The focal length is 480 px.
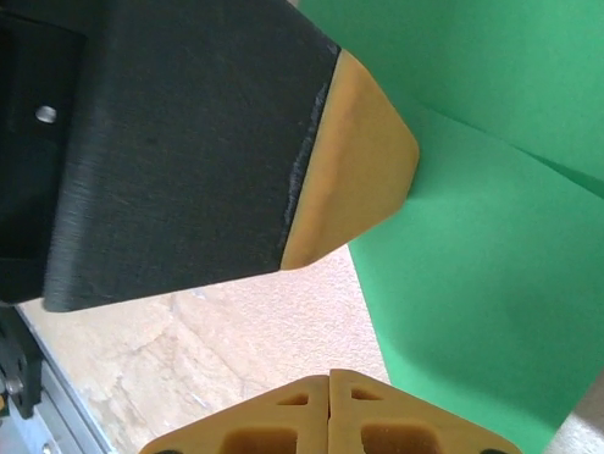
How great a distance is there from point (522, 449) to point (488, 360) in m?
0.020

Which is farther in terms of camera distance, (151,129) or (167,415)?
(167,415)

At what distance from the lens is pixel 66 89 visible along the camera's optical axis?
59mm

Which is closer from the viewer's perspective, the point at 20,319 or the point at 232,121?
the point at 232,121

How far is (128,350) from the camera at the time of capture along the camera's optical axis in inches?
9.15

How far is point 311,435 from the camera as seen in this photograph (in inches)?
2.68

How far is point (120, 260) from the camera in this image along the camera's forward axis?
6.8 cm

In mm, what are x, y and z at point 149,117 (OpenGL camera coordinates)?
(-19, 14, -62)

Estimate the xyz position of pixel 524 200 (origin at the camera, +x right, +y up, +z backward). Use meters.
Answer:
(0.043, 0.005, -0.090)

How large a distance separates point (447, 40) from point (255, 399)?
0.254 feet

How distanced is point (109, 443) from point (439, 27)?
0.915 feet

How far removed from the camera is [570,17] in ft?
0.259

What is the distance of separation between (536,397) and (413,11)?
0.084 metres

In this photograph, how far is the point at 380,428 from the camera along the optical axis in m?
0.071

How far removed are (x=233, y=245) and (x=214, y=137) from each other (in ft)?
0.055

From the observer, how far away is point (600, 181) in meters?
0.080

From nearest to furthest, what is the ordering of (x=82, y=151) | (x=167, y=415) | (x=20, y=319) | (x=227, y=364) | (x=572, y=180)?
1. (x=82, y=151)
2. (x=572, y=180)
3. (x=227, y=364)
4. (x=167, y=415)
5. (x=20, y=319)

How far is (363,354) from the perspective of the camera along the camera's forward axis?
0.128 meters

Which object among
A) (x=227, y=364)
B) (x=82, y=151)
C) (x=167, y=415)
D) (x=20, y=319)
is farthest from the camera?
(x=20, y=319)

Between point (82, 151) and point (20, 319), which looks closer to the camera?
point (82, 151)

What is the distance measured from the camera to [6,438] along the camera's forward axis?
44.0 centimetres

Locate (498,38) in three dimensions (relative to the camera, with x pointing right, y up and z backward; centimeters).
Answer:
(3.7, 3.6, -8.8)
